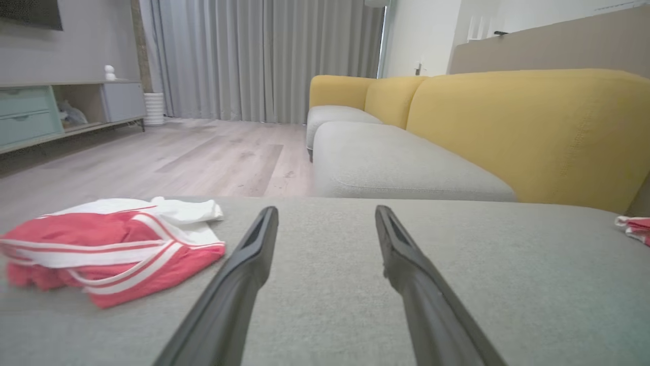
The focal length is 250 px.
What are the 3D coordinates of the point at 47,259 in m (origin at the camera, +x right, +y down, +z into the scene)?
(-0.252, 0.059, 0.211)

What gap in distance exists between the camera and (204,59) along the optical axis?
322.0 centimetres

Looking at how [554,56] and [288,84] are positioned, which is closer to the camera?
[554,56]

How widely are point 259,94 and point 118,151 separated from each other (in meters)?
2.026

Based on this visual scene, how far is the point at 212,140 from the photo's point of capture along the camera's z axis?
2363mm

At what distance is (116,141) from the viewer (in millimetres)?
2103

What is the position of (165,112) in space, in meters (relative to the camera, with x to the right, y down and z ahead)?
(-2.229, -1.150, 3.401)

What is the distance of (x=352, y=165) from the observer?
73.2cm

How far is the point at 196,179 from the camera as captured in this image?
146.9 centimetres

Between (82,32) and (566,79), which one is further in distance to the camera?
(82,32)

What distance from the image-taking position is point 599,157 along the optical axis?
0.603 meters

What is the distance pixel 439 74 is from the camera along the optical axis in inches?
72.90

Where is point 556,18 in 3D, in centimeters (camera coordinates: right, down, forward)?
(112.1, -85.3, 112.4)

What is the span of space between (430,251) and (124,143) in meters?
2.596

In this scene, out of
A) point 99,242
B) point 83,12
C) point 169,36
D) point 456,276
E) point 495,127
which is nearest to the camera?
point 99,242

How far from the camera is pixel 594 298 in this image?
0.257 meters

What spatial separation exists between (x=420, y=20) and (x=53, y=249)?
2771mm

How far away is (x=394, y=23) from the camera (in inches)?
111.72

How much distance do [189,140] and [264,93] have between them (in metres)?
1.485

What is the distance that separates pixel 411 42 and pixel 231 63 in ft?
7.492

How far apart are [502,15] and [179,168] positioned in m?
2.272

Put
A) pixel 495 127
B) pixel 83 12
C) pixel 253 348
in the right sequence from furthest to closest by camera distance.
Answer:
pixel 83 12, pixel 495 127, pixel 253 348
